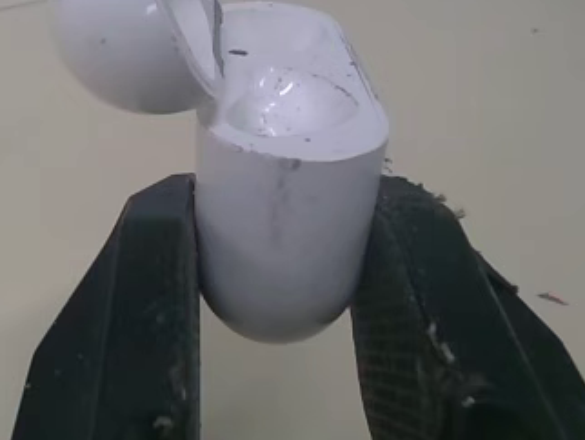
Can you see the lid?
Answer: yes
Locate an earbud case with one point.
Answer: x=287, y=199
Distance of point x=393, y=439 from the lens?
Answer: The distance between the lens and point x=393, y=439 is 7.4 centimeters.
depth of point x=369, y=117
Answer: Point x=369, y=117 is at a depth of 7.6 centimeters.
